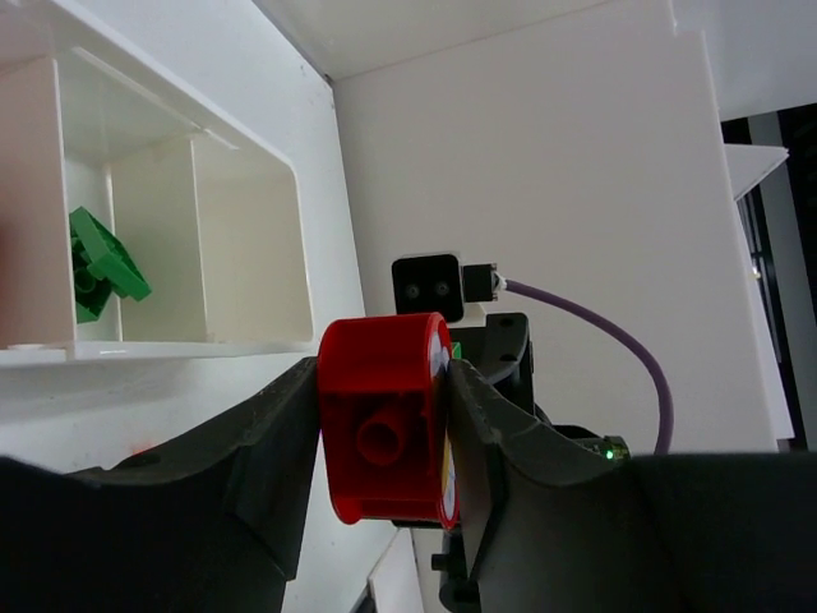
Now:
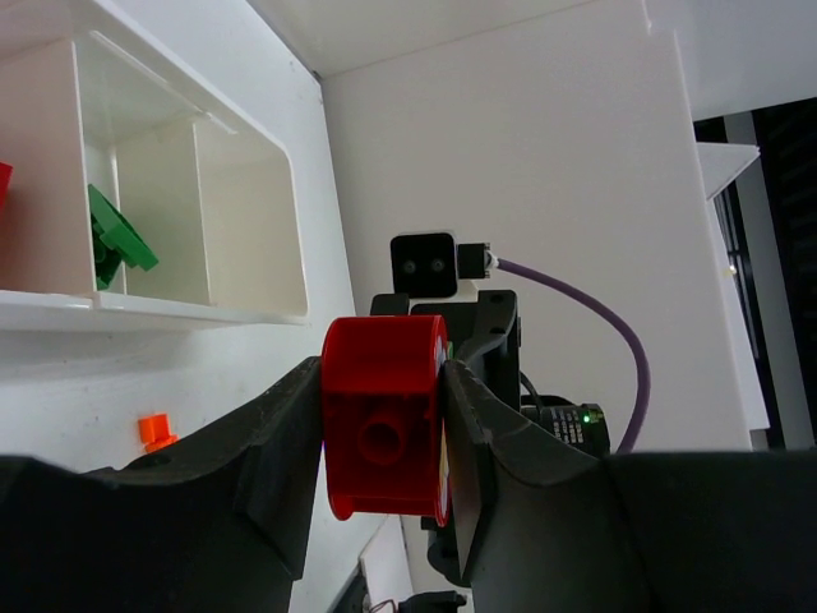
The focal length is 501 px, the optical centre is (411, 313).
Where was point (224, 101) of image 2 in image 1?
[223, 117]
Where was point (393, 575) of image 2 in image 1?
[403, 597]
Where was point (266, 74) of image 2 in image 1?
[274, 80]
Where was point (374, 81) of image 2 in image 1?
[387, 84]
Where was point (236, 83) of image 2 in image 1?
[243, 91]
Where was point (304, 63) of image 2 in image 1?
[315, 66]
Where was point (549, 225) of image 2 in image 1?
[568, 234]
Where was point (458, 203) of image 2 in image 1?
[473, 211]
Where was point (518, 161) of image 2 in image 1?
[536, 167]
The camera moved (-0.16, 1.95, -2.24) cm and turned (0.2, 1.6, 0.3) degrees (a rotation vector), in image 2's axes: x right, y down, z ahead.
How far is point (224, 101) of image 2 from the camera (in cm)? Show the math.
Same point in image 1: (223, 117)
Lens distortion: small
Without the rotation = (223, 117) rotated by (-0.2, -1.6, -0.3) degrees = (206, 118)
Parallax in x = 206 - 224 = -18 px
Pixels from centre = 206 - 411 = -205 px
Depth = (focal length · move right - pixels from centre · move ahead) / parallax = (501 · (-0.16) - (-205) · (-2.24)) / (-18) = (-80.16 - 459.2) / (-18) = -539.36 / (-18) = 30.0 cm
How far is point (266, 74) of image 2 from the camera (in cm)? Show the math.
Same point in image 1: (274, 80)
Lens distortion: small
Without the rotation = (274, 80) rotated by (-0.2, -1.6, -0.3) degrees = (258, 81)
Parallax in x = 258 - 266 = -8 px, too small to triangulate
Depth by eye ≈ 59.7 cm
